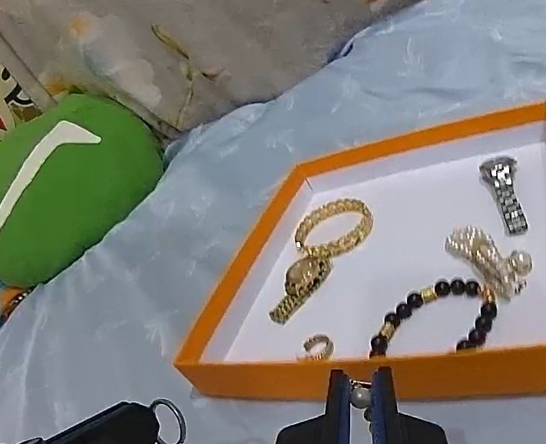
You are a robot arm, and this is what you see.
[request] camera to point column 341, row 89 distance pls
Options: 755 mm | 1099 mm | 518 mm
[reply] 518 mm
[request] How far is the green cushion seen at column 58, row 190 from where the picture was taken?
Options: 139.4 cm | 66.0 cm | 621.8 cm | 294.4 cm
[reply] 66.0 cm
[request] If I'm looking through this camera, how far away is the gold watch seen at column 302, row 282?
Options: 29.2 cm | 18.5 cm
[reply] 29.2 cm
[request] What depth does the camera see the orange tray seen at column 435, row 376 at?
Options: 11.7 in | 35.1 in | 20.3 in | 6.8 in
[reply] 6.8 in
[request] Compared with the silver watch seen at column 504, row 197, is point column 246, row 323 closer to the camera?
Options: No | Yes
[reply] No
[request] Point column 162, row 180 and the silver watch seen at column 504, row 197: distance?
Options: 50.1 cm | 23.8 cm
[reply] 50.1 cm
